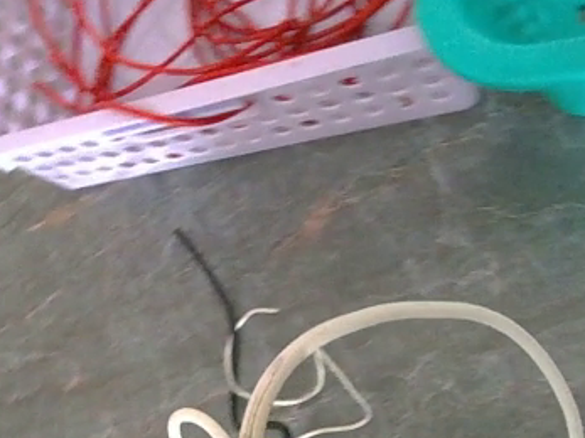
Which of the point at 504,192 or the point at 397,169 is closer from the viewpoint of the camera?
the point at 504,192

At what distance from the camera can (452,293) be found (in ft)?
0.923

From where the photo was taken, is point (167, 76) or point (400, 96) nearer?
point (400, 96)

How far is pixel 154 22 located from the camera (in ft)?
1.294

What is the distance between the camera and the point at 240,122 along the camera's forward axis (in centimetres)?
30.0

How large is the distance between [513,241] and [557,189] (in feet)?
0.091

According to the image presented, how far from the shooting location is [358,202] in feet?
1.022

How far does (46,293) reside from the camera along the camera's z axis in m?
0.372

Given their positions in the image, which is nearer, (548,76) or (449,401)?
(548,76)

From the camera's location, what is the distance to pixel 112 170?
0.352 m

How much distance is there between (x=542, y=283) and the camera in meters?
0.269

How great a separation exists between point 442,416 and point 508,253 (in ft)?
0.237

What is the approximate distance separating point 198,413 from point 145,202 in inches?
4.75

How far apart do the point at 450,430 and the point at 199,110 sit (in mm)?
164

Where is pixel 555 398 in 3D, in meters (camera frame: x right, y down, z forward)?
(0.100, 0.069, 0.254)

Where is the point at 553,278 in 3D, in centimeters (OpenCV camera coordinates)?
(10.4, 2.4, 26.8)

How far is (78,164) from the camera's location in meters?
0.343
